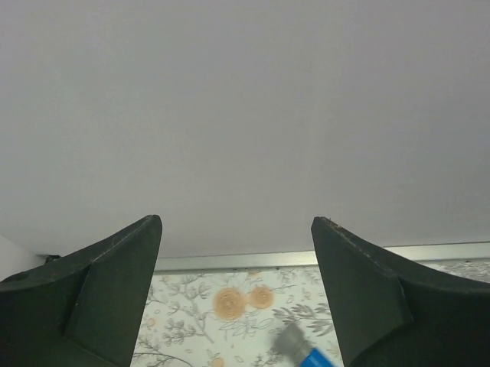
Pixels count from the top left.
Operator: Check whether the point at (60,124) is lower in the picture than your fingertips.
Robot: no
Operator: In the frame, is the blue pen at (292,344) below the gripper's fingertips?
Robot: yes
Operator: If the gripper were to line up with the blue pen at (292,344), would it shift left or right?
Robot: right
